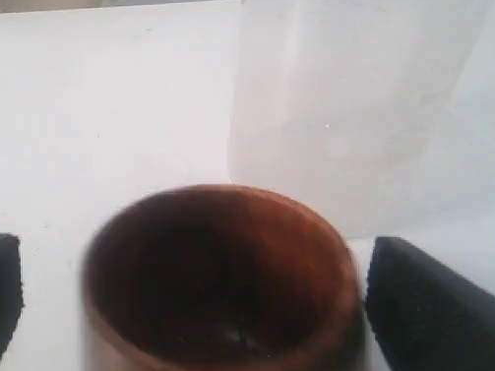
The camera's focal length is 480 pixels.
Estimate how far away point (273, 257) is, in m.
0.15
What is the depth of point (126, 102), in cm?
33.2
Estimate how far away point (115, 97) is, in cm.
33.6
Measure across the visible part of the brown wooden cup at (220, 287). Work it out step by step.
Physical span ≈ 7.1 cm
Edges: (82, 287), (359, 287)
Span in pixels = 359 - 82 = 277 px
